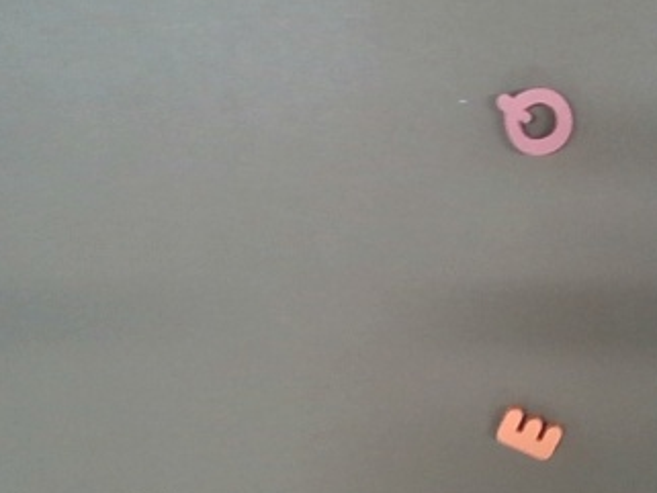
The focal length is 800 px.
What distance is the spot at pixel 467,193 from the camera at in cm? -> About 40.0 cm
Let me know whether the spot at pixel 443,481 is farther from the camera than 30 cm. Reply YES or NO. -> YES
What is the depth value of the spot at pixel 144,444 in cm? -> About 46.2 cm
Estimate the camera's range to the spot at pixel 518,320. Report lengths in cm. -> About 40.9 cm
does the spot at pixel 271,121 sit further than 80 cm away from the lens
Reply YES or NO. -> NO
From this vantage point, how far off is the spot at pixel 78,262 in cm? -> About 44.4 cm
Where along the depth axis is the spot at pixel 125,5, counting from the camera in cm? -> About 41.0 cm
